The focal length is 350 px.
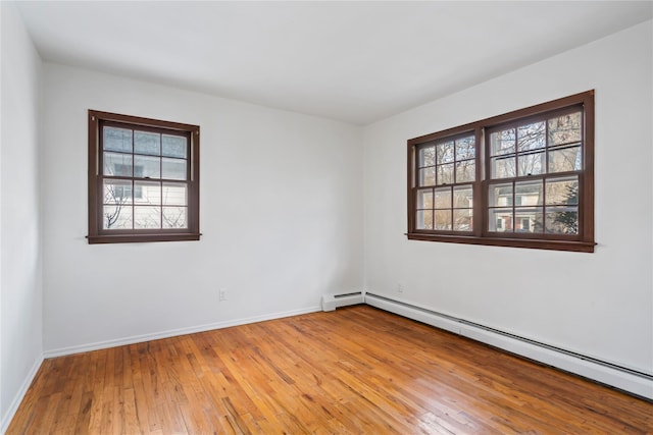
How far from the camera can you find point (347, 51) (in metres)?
2.94

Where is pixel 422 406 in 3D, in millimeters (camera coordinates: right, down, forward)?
(652, 1283, 2352)

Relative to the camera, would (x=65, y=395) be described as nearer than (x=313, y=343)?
Yes

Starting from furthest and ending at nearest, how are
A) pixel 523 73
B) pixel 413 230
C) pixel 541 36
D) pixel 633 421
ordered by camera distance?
pixel 413 230 > pixel 523 73 > pixel 541 36 > pixel 633 421

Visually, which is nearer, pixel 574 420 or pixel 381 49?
pixel 574 420

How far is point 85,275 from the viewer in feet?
10.9

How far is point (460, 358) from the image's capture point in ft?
10.4

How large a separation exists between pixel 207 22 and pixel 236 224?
7.31ft

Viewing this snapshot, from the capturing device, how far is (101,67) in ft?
10.7

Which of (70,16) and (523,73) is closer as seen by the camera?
(70,16)

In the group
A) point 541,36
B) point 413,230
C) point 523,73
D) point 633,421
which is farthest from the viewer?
point 413,230

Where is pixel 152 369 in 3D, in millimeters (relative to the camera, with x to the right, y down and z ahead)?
(-1467, 1282, 2934)

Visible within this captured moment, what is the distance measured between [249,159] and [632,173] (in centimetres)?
365

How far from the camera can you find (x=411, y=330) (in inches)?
156

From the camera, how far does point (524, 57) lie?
3057mm

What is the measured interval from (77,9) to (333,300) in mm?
3979

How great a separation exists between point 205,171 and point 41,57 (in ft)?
5.55

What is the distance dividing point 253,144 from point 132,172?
138 cm

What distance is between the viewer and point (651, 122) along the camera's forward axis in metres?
2.51

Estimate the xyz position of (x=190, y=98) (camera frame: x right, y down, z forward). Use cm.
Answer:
(-151, -133, 387)

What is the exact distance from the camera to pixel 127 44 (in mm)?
2832

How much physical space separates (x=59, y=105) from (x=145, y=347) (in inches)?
95.5

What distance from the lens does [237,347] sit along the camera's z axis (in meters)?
3.43
